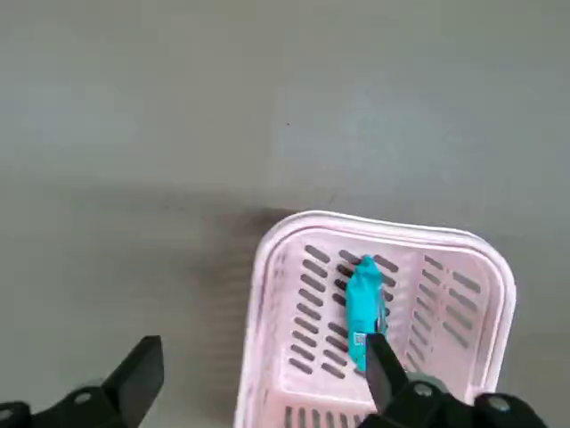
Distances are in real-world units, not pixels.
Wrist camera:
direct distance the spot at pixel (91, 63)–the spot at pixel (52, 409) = 16.2in
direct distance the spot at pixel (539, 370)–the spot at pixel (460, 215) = 8.7in
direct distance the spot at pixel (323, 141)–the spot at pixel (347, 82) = 2.8in
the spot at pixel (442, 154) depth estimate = 15.5in
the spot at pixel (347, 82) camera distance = 15.3in
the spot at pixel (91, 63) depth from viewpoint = 15.5in
